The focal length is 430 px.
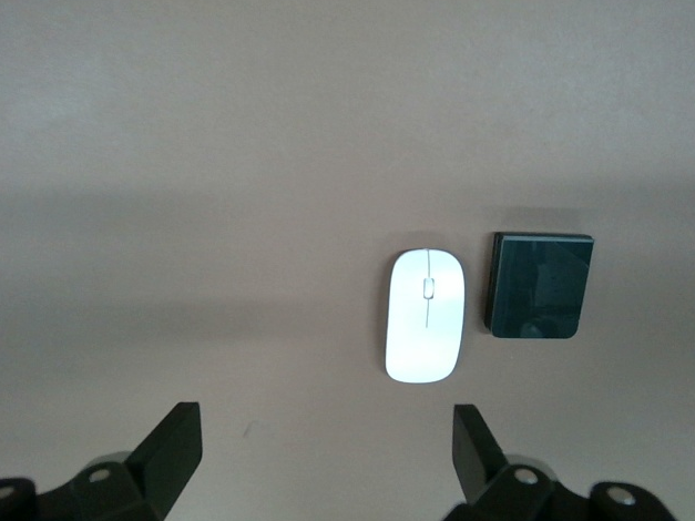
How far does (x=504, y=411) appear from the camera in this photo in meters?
0.372

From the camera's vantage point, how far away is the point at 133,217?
0.320 metres

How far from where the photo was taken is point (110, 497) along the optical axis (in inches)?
3.77

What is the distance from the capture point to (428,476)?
0.388m

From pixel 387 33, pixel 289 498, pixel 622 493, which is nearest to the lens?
pixel 622 493

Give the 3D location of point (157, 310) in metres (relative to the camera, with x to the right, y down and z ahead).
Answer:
(-0.149, 0.040, 0.340)

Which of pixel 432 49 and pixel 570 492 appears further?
pixel 432 49

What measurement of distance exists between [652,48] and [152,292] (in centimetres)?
40.7

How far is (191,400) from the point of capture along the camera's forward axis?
362 mm

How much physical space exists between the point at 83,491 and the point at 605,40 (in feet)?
1.223

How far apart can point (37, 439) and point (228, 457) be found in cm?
16.3

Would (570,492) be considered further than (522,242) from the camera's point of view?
No

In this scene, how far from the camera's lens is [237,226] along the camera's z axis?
1.061ft

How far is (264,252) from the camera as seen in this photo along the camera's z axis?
0.329m

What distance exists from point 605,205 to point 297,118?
9.53 inches

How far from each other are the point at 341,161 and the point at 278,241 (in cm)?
7.6

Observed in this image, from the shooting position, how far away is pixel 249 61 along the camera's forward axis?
0.962 feet

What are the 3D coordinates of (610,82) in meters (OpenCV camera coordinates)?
(0.188, -0.127, 0.302)

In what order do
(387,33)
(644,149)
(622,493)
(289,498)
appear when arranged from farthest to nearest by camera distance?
(289,498) > (644,149) > (387,33) > (622,493)

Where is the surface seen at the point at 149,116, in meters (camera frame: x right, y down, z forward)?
(-0.139, -0.100, 0.302)

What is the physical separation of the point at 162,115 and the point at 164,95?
1.3 centimetres

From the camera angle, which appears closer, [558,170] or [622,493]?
[622,493]

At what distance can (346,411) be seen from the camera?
36.8 centimetres
